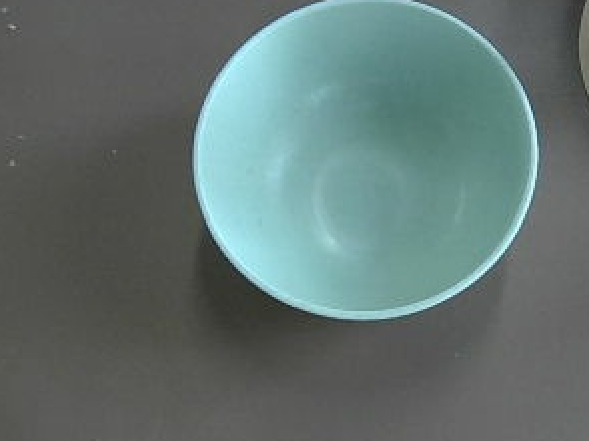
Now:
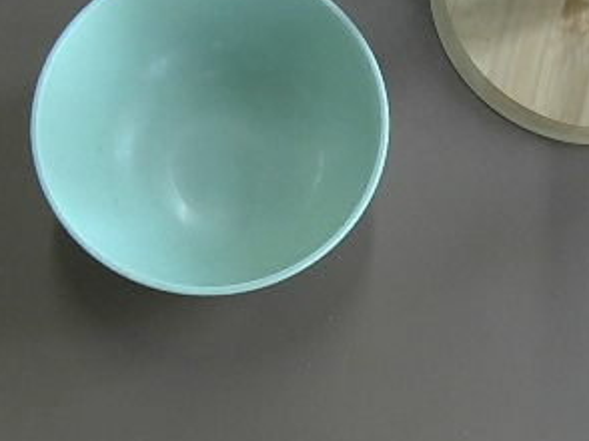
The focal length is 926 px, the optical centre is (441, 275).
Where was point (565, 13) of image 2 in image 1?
out of view
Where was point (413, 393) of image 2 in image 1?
[533, 440]
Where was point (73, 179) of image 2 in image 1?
[227, 197]
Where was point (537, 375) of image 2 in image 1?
out of view
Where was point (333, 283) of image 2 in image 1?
[462, 321]
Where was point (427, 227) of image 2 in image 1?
[560, 274]
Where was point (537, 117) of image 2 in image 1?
out of view
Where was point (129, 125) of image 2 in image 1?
[281, 150]
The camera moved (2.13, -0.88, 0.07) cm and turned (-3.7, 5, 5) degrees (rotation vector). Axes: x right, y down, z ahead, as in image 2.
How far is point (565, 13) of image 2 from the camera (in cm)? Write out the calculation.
Same point in image 1: out of view, so can't triangulate
Depth by eye: about 42.1 cm
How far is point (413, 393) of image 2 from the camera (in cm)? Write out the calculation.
Same point in image 1: (533, 440)
Lens distortion: small
Without the rotation = (533, 440) rotated by (3.7, -5, -5) degrees = (463, 373)
Parallax in x = 463 - 413 = 50 px
Pixels from centre = 463 - 441 = 22 px
Depth = (focal length * move right - pixels from centre * move ahead) / parallax = (926 * 2.13 - 22 * 0.07) / 50 = (1972.38 - 1.54) / 50 = 1970.84 / 50 = 39.4 cm
